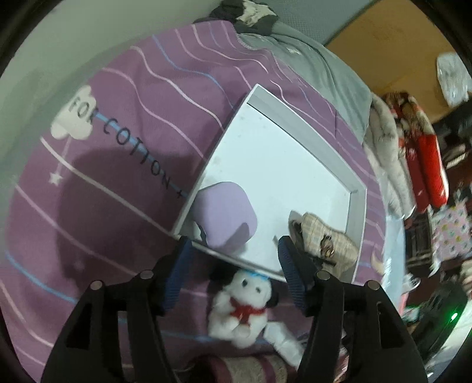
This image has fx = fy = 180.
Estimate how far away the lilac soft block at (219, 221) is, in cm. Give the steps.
Actual size: about 5.5 cm
Endpoints: (200, 234), (250, 202)
Apparent size = sqrt((250 - 200)^2 + (234 - 202)^2) = 59 px
Depth = focal length * actual size / apparent size = 180 * 5.5 / 59 = 16.8 cm
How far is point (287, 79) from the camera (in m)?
0.269
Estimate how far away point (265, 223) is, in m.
0.201
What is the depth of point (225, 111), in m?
0.189
